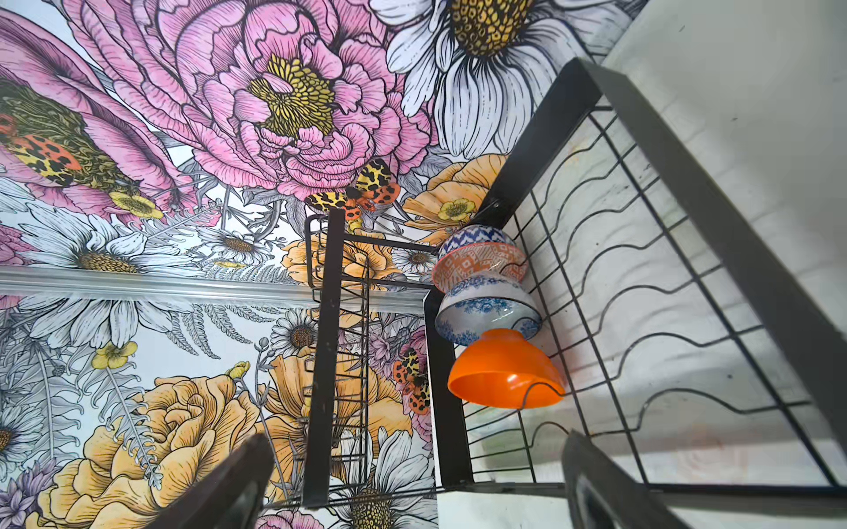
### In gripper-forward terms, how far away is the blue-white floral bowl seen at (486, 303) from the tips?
The blue-white floral bowl seen at (486, 303) is 201 millimetres ahead.

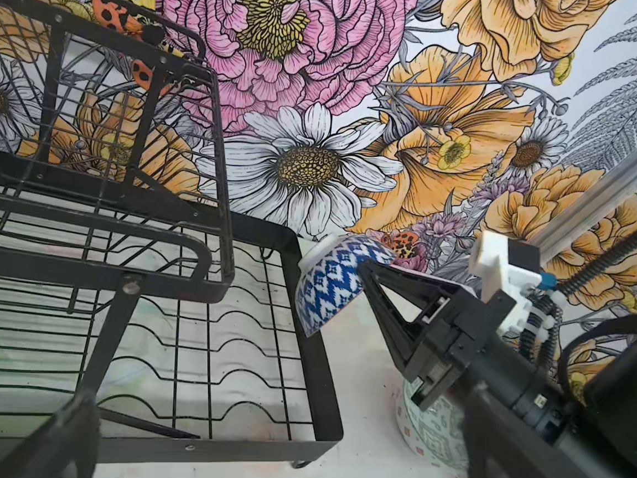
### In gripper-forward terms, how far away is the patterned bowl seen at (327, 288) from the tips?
The patterned bowl seen at (327, 288) is 205 millimetres ahead.

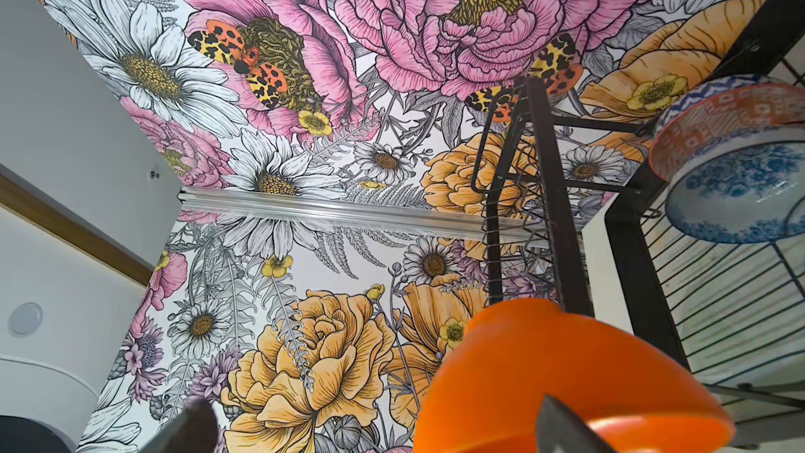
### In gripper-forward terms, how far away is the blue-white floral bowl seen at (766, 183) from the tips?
The blue-white floral bowl seen at (766, 183) is 249 millimetres ahead.

